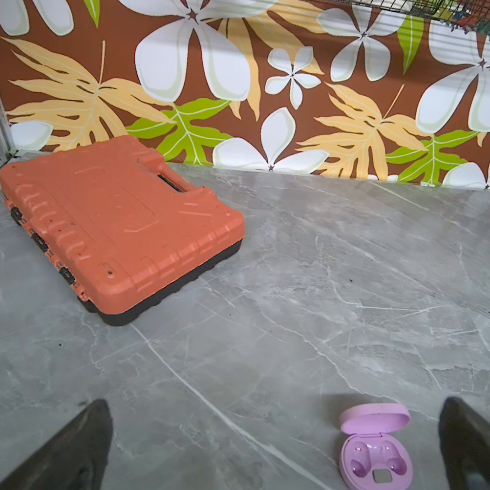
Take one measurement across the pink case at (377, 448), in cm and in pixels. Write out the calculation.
True size ≈ 5.3 cm
Opposite edges: (341, 450), (404, 448)
Apparent size = √((404 - 341)² + (450 - 448)²) = 63 px
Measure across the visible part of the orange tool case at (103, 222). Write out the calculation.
True size ≈ 19.2 cm
Opposite edges: (52, 264), (169, 168)
Apparent size = √((169 - 52)² + (264 - 168)²) = 151 px
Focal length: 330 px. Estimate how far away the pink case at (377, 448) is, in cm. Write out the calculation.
Depth = focal length × true size / apparent size = 330 × 5.3 / 63 = 27.8 cm
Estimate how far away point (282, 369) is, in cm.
33.3
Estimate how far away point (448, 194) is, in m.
0.669
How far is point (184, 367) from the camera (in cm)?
31.9
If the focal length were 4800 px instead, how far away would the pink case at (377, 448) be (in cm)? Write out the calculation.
Depth = focal length × true size / apparent size = 4800 × 5.3 / 63 = 403.8 cm
